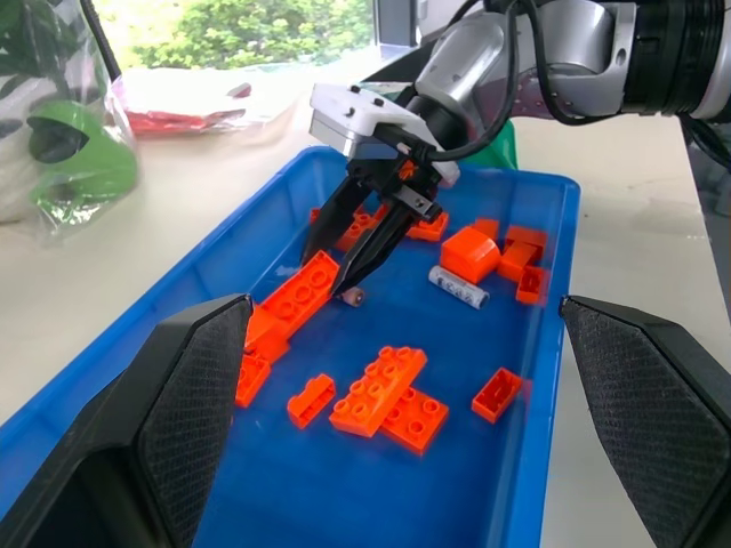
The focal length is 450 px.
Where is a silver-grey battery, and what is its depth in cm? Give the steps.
Pixel: (442, 279)
Edge pixels: (429, 271), (484, 302)
Size in the image = √((484 − 429)² + (302 − 271)²) = 63 px
Physical size ≈ 4.5 cm
Distance = focal length × physical size ÷ size in the image = 450 × 4.5 ÷ 63 = 32.1 cm
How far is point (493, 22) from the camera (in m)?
0.256
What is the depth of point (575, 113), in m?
0.277
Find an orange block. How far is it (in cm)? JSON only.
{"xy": [359, 413], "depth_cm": 23.3}
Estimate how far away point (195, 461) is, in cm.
7.0
